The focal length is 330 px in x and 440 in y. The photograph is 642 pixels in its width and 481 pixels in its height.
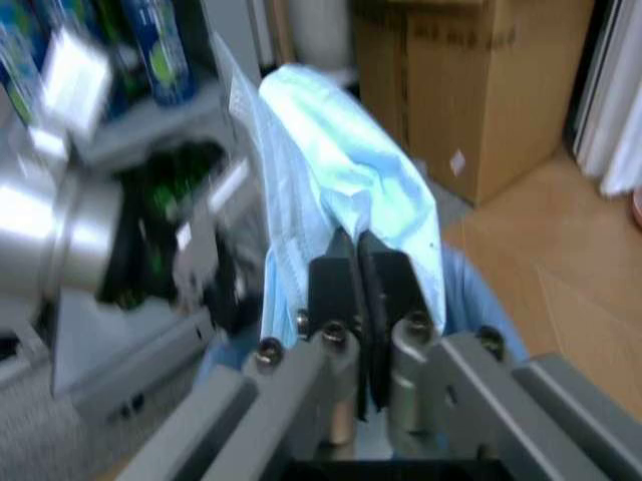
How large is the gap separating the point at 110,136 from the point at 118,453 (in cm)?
41.4

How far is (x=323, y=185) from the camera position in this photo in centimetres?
14.8

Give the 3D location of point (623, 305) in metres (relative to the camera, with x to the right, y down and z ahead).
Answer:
(0.573, 0.088, 0.590)

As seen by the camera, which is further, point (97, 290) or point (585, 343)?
point (585, 343)

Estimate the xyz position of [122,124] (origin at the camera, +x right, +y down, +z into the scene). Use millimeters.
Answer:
(-317, -145, 522)

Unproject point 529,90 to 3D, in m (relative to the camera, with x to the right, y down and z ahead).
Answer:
(0.512, -0.275, 0.764)

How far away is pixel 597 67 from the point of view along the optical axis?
2.514 ft

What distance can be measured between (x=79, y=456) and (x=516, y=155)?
1097 millimetres

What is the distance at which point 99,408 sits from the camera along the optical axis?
0.577 m

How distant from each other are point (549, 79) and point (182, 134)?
2.809 feet

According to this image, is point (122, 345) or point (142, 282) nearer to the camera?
point (142, 282)

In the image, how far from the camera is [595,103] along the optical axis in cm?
77.8

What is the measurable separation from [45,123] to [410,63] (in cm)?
84.8

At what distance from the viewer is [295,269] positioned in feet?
0.470

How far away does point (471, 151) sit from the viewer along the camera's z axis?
783 mm

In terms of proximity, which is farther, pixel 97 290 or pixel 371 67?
pixel 371 67

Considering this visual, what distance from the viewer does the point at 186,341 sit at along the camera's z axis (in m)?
0.616

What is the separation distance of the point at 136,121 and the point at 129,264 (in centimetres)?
39.0

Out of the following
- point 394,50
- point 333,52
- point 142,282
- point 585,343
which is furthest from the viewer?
point 333,52

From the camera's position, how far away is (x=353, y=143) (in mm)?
150

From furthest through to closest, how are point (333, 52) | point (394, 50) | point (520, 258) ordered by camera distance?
1. point (333, 52)
2. point (394, 50)
3. point (520, 258)

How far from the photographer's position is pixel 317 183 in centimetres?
15.0
